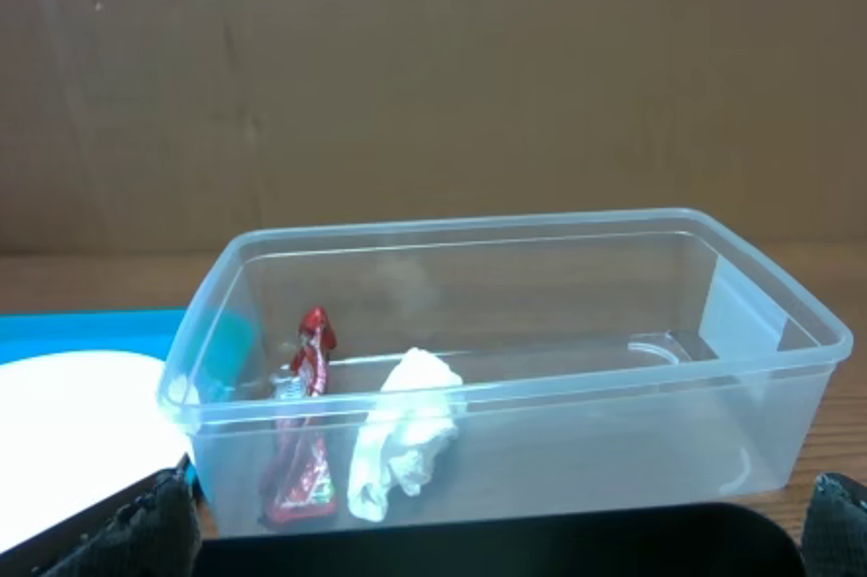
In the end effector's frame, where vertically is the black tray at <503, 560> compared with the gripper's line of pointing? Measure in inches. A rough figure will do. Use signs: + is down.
6

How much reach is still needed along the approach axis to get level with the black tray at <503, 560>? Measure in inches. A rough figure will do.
5

